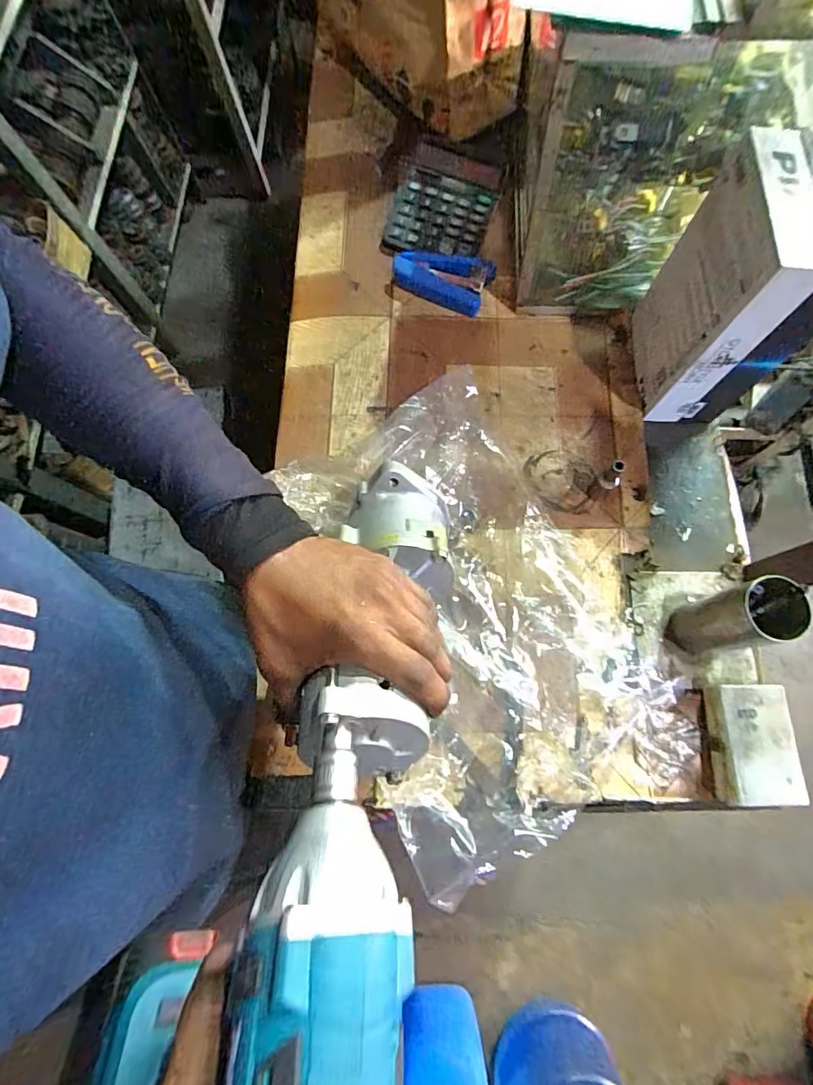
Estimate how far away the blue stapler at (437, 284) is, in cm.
56.0
